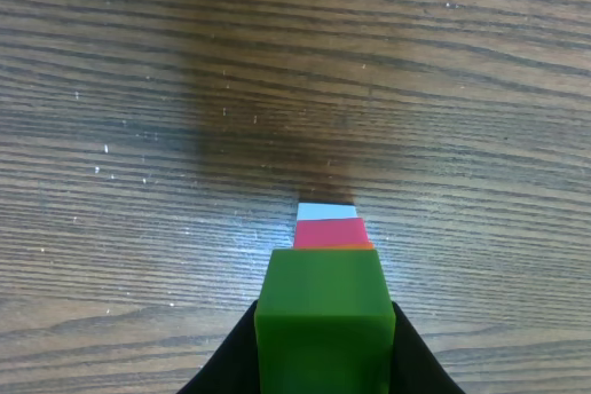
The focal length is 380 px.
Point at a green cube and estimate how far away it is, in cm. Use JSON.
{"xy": [325, 316], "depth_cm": 7.3}
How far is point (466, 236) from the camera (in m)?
0.177
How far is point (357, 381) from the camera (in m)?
0.064
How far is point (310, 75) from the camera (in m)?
0.151
